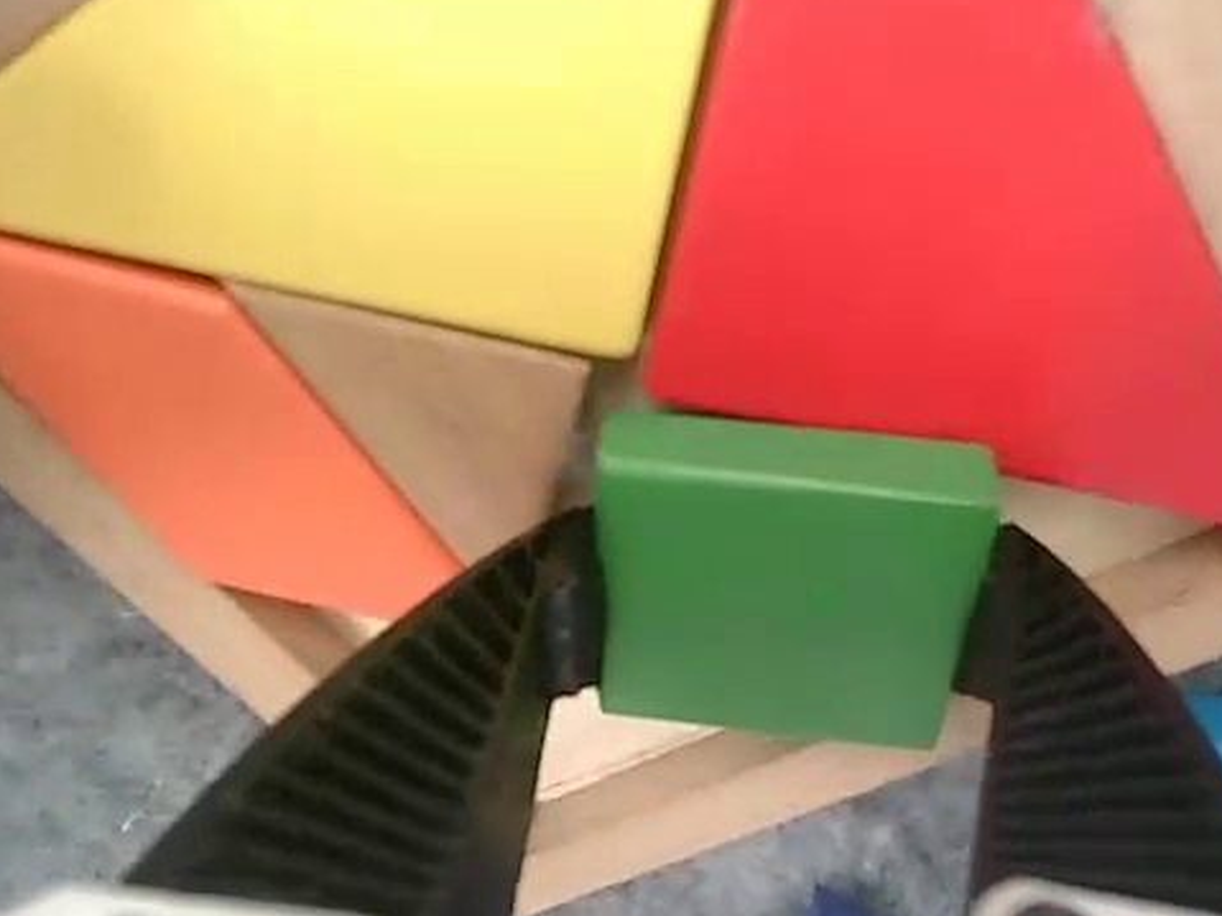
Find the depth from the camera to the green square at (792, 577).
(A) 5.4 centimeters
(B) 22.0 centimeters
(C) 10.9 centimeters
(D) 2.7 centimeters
C
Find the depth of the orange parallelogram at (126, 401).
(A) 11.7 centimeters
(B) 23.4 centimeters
A
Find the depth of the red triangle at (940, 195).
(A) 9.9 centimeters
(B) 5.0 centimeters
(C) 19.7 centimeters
A
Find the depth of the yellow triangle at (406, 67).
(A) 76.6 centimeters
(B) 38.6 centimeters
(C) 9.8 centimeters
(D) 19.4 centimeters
C
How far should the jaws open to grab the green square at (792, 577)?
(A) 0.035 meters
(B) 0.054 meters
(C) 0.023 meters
A
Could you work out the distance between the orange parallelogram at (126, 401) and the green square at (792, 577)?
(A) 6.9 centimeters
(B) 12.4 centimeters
A
